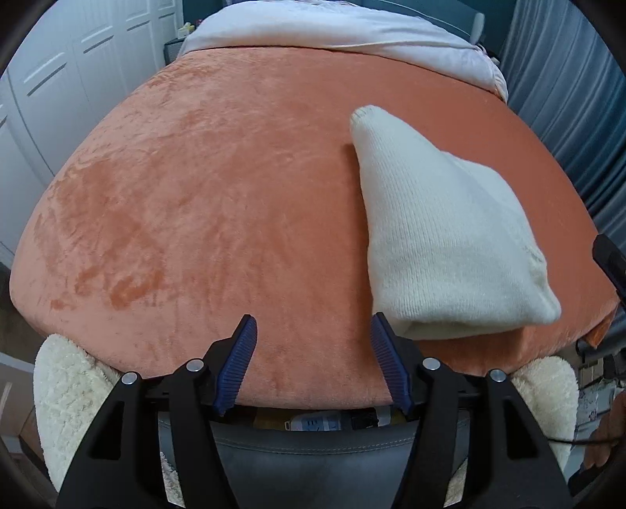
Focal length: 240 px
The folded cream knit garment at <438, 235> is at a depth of 0.17 m.
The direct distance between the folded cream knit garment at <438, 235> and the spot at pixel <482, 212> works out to 0.07 m.
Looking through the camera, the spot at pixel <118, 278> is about 0.19 m away.
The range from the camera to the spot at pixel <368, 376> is 0.19 m.
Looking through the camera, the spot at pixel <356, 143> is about 0.27 m away.
